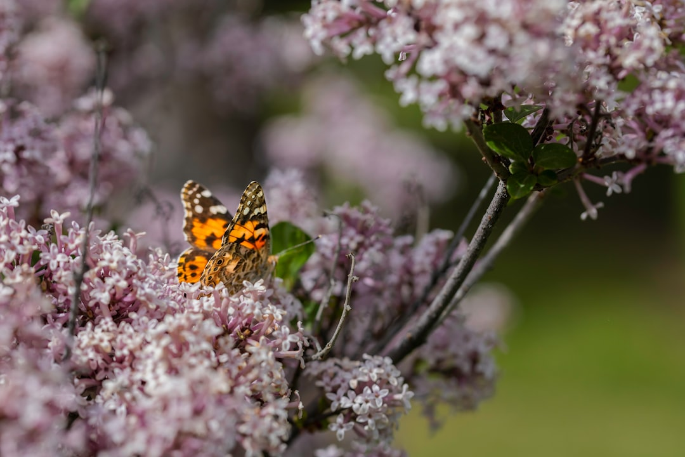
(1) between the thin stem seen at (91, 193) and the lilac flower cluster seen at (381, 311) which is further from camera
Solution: lilac flower cluster
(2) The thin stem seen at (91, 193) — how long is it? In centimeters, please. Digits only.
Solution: 8.8
